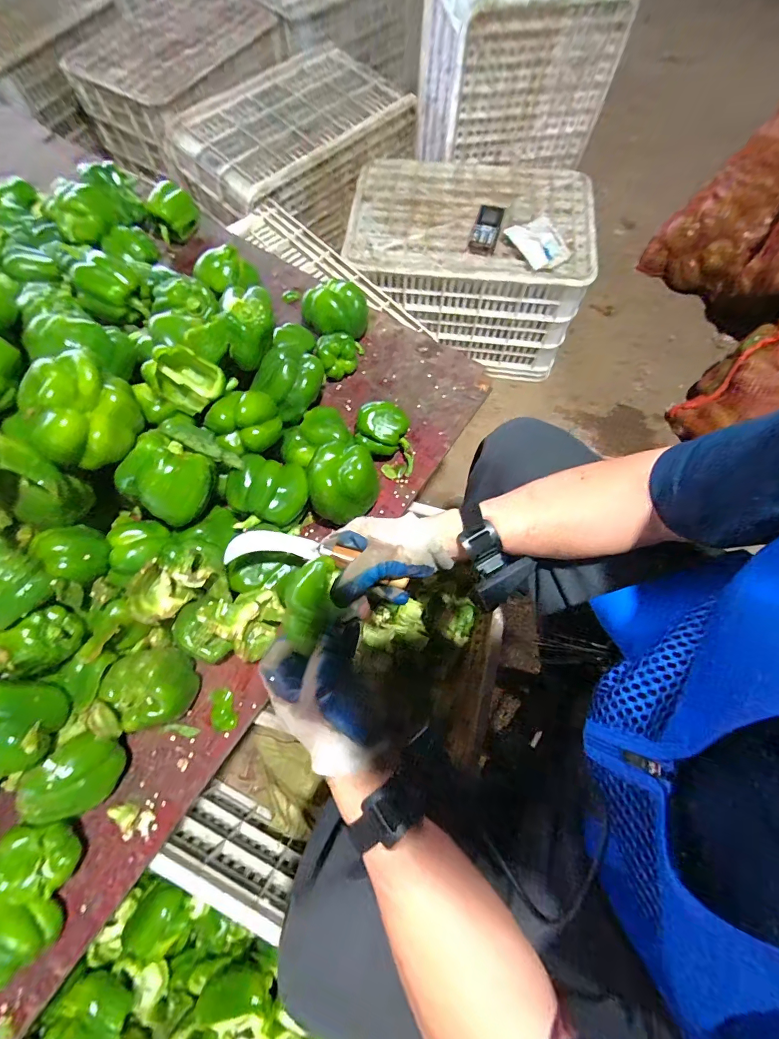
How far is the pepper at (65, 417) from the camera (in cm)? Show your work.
Opposite edges: (24, 375), (132, 447)
True size ~ 12.9 cm
Size in the image = sqrt((132 - 24)**2 + (447 - 375)**2) = 130 px
Focal length ~ 410 px
Distance from the camera = focal length * true size / size in the image = 410 * 12.9 / 130 = 40.7 cm
